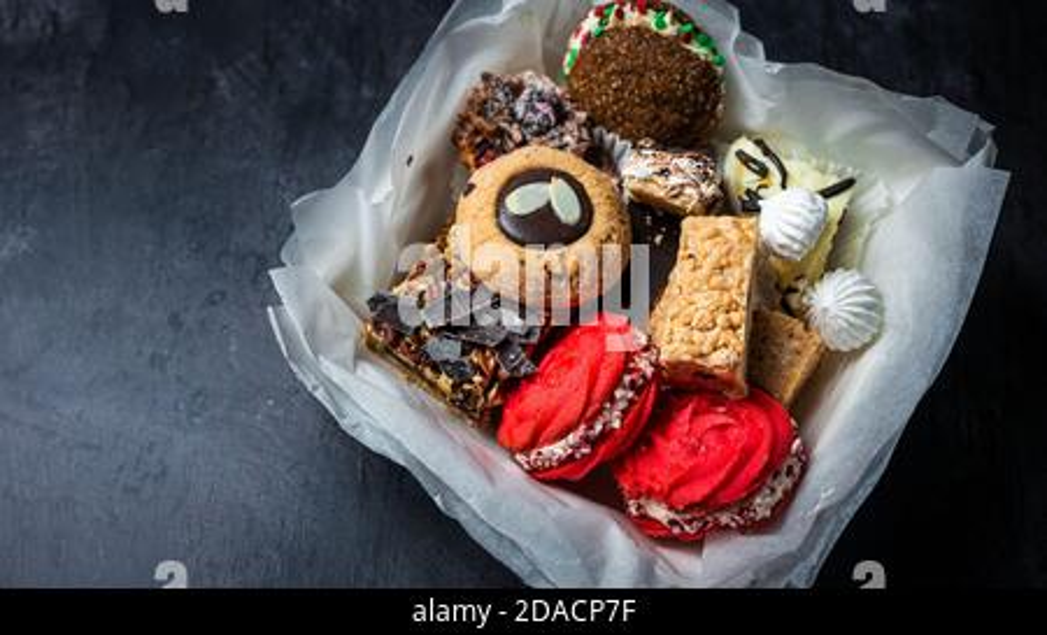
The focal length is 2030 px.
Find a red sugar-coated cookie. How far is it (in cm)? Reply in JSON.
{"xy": [710, 466], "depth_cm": 65.1}
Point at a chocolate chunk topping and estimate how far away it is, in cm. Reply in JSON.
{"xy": [545, 208], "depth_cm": 66.2}
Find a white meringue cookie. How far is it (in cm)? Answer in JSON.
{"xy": [845, 310], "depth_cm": 66.7}
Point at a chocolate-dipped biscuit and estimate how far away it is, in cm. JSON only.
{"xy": [543, 229], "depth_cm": 66.0}
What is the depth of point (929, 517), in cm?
71.9
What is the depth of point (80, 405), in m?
0.72
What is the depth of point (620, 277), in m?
0.68
